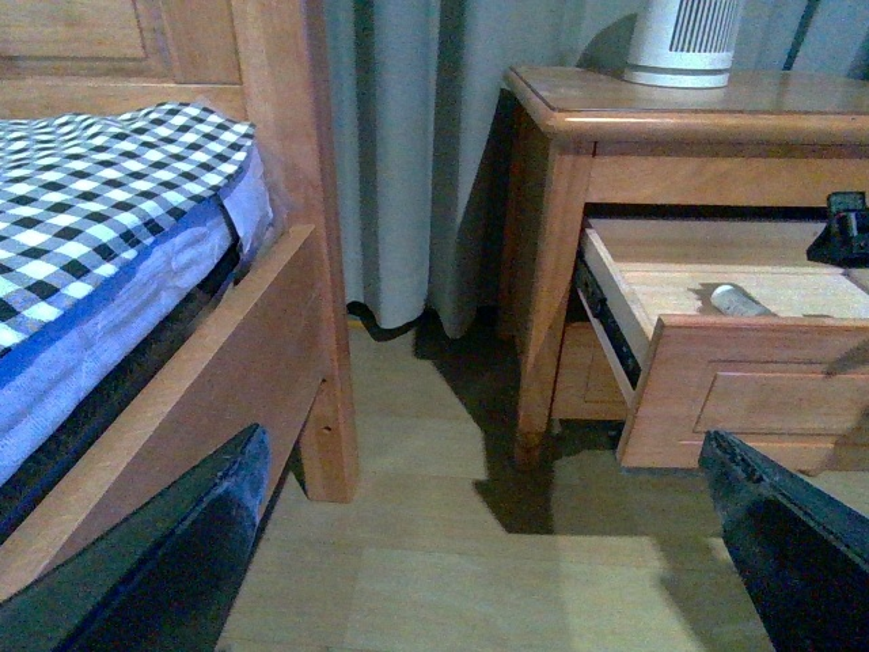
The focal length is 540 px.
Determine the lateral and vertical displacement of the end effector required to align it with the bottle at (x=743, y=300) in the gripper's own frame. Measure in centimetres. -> 24.6 centimetres to the right, 12.9 centimetres down
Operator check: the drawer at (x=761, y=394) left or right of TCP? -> right
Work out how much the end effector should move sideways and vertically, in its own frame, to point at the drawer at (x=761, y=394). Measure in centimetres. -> 18.7 centimetres to the right, 12.2 centimetres down
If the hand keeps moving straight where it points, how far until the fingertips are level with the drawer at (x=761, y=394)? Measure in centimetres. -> about 18.2 centimetres
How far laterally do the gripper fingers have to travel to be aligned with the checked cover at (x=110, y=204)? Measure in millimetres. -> 184 millimetres to the left
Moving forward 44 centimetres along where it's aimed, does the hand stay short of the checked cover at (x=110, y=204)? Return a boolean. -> false
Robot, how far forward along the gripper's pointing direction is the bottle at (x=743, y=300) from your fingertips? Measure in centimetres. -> about 32.0 centimetres
